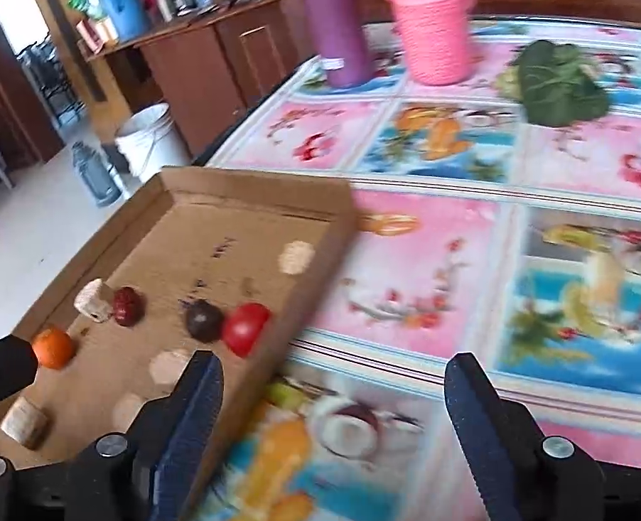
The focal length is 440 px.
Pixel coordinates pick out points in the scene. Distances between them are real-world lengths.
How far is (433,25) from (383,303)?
0.973ft

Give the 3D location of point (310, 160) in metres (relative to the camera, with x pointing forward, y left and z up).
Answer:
(0.389, 0.009, 0.090)

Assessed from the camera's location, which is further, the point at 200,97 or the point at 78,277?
the point at 200,97

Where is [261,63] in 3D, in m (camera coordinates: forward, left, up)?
(1.447, 0.215, 0.705)

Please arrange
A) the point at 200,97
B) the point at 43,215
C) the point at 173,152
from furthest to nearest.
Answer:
the point at 43,215 → the point at 173,152 → the point at 200,97

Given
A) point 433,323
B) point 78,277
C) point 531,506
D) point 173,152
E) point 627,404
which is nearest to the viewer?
point 531,506

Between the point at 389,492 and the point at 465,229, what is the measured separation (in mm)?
174

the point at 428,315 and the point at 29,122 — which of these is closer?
the point at 428,315

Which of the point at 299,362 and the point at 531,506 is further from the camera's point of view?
the point at 299,362

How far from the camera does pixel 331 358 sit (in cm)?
23.9

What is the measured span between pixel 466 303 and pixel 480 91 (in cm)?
27.2

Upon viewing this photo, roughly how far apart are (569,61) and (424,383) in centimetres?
32.3

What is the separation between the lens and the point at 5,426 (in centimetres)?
22.2

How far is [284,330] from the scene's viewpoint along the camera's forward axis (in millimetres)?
237

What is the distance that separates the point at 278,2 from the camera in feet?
4.293

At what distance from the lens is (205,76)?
58.53 inches

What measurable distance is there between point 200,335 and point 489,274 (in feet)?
0.586

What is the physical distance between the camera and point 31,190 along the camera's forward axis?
2.754 meters

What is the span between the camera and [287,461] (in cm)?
20.1

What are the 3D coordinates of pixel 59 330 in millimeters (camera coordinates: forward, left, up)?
(284, 196, -54)

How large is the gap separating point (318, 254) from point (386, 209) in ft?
0.273

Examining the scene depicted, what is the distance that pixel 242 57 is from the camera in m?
1.417

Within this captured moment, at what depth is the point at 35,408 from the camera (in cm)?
23.7
